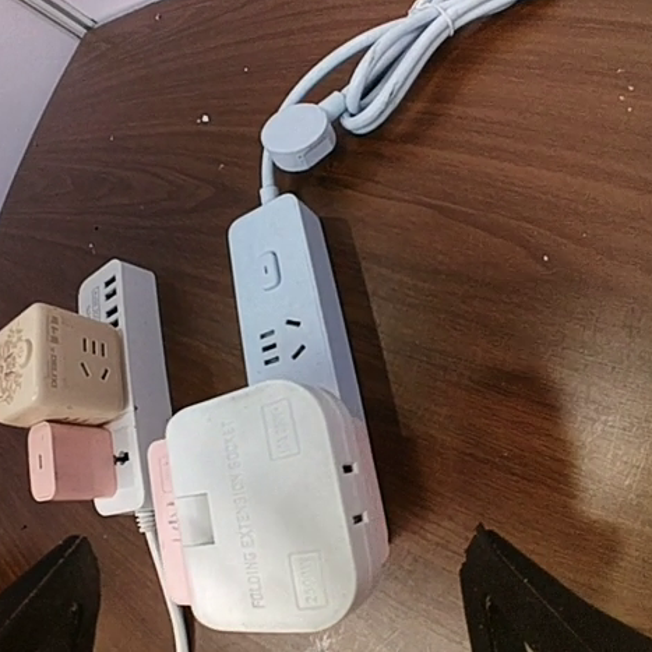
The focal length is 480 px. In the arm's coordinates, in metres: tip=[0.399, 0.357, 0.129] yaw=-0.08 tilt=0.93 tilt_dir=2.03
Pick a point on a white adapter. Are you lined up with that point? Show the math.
White adapter: at (274, 506)
Spot straight below the gripper: (306, 560)
Offset right in the image ≈ -0.009 m
Offset up in the image ≈ 0.013 m
Image right, in the arm's axes = (cos(yaw), sin(yaw)) = (cos(-0.08), sin(-0.08)) = (0.997, -0.080)
Image up, in the arm's axes = (-sin(yaw), cos(yaw)) = (0.080, 0.997)
Move = offset right × image right + offset up × image up = -0.009 × (0.997, -0.080) + 0.013 × (0.080, 0.997) = (-0.008, 0.014) m
Goal = tip + move = (0.399, 0.357) + (-0.008, 0.014) = (0.391, 0.371) m
Distance to move = √((-0.008)² + 0.014²) = 0.016 m
Lined up (within 0.02 m)? 0.016 < 0.02, so yes
